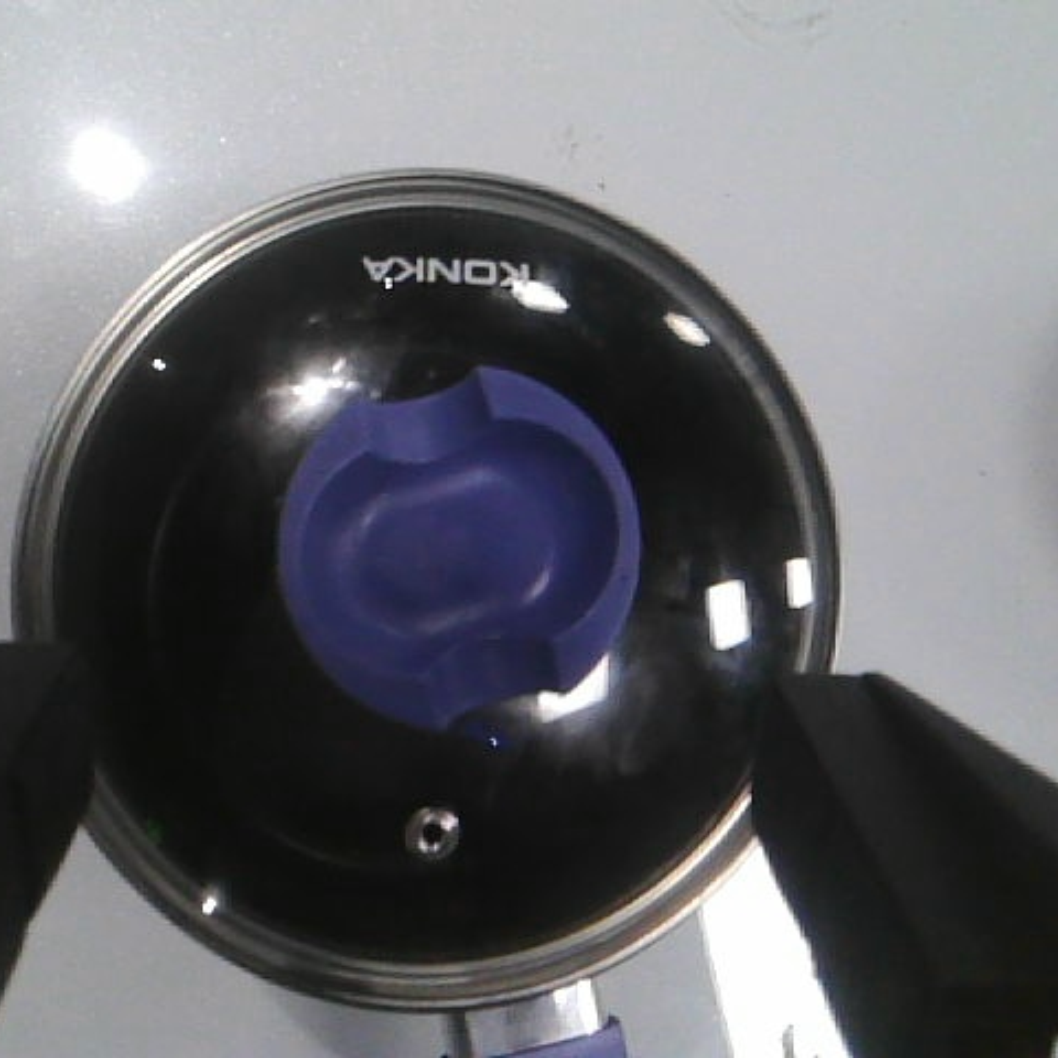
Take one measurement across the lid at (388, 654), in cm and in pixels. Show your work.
Real span ~ 17.5 cm
Opposite edges: (249, 965), (588, 211)
Span in the image = sqrt((588 - 249)**2 + (965 - 211)**2) = 827 px
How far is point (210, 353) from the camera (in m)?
0.23
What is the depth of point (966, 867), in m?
0.08
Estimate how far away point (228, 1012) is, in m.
0.29
